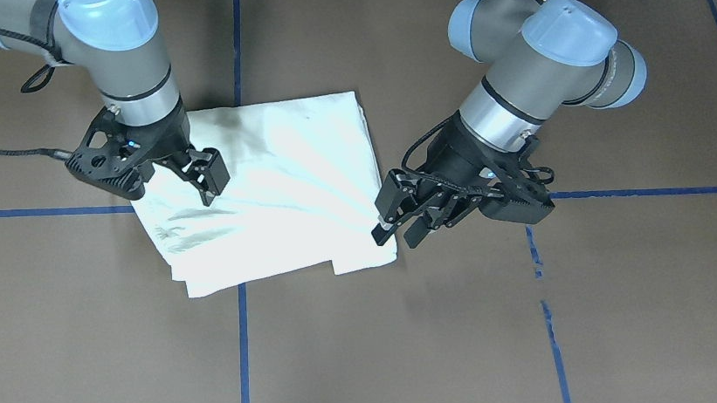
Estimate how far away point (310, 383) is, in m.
0.75
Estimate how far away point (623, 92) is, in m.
0.63
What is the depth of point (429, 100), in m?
0.92
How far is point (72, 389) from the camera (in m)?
0.73
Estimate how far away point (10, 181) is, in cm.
83.8
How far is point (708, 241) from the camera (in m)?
0.84
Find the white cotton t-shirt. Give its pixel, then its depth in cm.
(304, 174), 82.3 cm
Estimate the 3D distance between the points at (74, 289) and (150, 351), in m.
0.13
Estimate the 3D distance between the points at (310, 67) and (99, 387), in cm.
52.7
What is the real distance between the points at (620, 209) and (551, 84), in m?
0.40
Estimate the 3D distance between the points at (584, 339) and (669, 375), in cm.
10.8
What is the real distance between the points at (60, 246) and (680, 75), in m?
0.97
